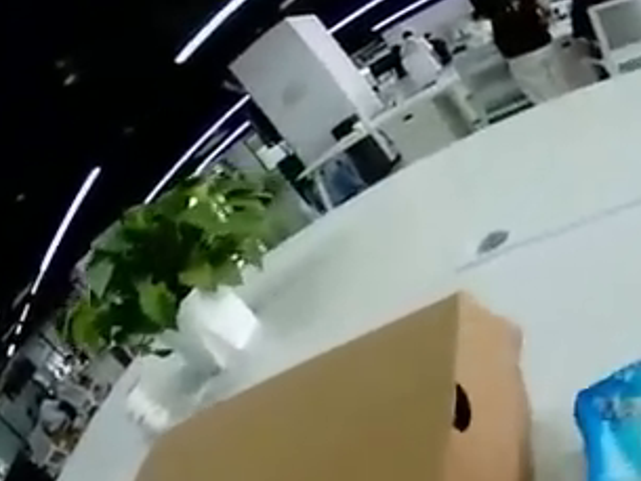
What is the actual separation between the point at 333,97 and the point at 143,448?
5031mm

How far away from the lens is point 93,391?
5.278 m

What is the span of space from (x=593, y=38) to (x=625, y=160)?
2.210 meters

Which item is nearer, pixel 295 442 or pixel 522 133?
pixel 295 442

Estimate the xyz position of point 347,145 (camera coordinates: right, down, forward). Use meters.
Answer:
(0.202, -0.816, 3.744)

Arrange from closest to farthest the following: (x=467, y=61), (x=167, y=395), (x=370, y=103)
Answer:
(x=167, y=395) → (x=467, y=61) → (x=370, y=103)

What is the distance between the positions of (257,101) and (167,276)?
5301mm

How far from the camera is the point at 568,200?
0.409 meters

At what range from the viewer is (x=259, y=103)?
18.148ft

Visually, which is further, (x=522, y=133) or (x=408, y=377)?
(x=522, y=133)

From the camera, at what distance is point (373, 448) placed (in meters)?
0.135

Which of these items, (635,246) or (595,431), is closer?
(595,431)

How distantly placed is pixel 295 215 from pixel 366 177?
5.274ft

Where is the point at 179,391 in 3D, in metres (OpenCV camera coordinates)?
(-0.277, 0.267, 0.783)

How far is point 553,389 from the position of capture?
0.221m

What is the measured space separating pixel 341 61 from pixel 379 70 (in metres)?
0.715

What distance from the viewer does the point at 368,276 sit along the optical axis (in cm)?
58.3

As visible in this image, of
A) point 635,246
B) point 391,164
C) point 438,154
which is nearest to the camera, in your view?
point 635,246

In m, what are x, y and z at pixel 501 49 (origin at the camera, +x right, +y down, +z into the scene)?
(0.981, -1.241, 2.383)

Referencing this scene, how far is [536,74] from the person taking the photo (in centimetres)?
232.2

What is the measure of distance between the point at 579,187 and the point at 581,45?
7.806 feet

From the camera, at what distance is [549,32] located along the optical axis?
2.262 metres

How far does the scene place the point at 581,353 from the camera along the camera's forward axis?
9.04 inches
